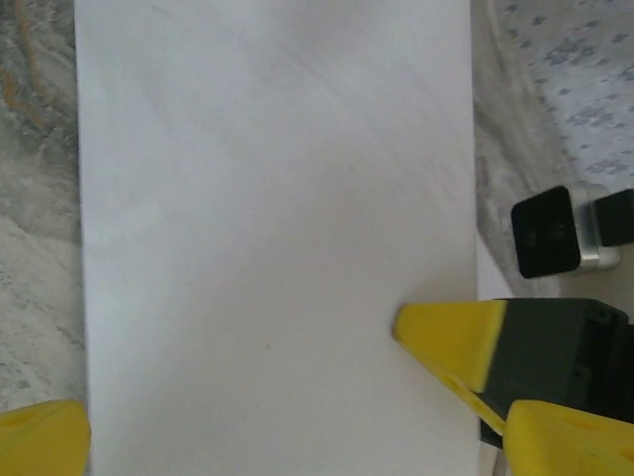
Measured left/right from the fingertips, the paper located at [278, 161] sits 7 mm to the left.
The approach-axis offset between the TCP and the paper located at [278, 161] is 103 mm.
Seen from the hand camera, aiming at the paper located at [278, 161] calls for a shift up.
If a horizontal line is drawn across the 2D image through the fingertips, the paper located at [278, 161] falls above it.
